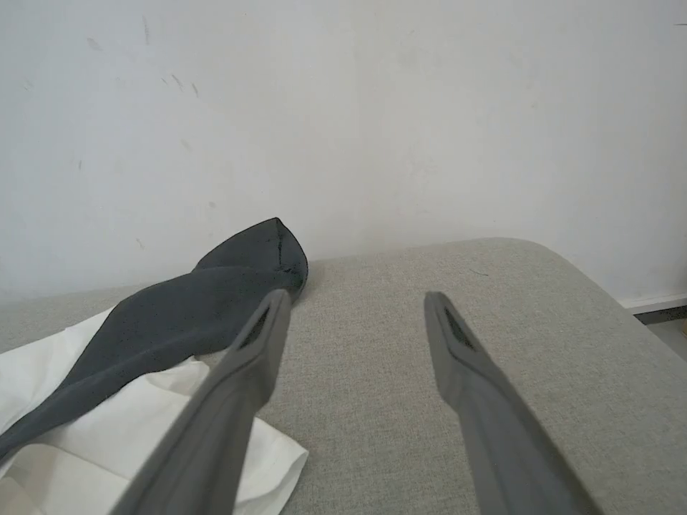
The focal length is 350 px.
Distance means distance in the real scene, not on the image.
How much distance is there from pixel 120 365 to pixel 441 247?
1.177 feet

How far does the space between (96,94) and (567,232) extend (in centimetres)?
72.2

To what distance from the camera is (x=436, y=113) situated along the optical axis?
469 millimetres

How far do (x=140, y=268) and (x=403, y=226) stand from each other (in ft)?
1.388

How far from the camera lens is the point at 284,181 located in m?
0.506

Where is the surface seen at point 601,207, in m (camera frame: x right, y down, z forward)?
(0.435, -0.084, 0.570)

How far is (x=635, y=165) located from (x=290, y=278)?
0.568m

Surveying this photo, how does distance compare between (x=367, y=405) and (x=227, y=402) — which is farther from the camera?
(x=367, y=405)

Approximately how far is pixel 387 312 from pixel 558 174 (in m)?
0.394

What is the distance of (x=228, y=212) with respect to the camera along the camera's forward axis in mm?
527

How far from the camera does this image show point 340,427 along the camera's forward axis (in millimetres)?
241

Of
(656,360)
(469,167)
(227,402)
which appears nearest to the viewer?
(227,402)

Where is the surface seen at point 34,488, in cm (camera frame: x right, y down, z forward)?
(-19.4, 14.5, 21.8)

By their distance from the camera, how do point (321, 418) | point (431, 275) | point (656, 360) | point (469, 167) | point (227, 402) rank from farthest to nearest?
point (469, 167) → point (431, 275) → point (656, 360) → point (321, 418) → point (227, 402)

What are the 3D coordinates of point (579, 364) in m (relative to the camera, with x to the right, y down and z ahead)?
(0.190, 0.087, 0.275)

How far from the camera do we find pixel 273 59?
1.374 feet

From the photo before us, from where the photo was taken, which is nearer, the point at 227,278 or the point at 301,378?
the point at 301,378

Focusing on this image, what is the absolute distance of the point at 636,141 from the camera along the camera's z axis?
1.672 ft

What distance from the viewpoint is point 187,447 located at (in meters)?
0.064

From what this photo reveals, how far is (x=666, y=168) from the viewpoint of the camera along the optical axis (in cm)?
53.8

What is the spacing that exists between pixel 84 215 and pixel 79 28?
9.62 inches

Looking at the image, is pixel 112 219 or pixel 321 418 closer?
pixel 321 418

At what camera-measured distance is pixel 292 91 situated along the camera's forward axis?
1.445 ft
